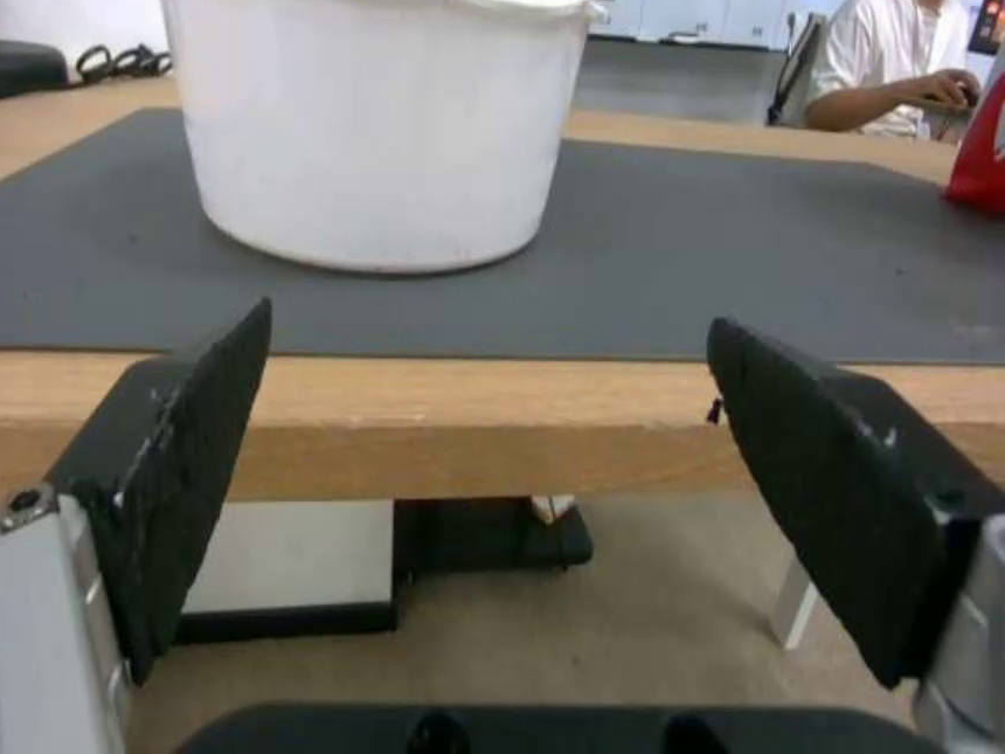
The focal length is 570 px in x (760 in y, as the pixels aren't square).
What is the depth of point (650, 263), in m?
0.334
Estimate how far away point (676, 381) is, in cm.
23.6
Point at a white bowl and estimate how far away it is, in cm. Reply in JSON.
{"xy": [375, 120], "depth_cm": 23.8}
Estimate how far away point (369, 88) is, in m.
0.231
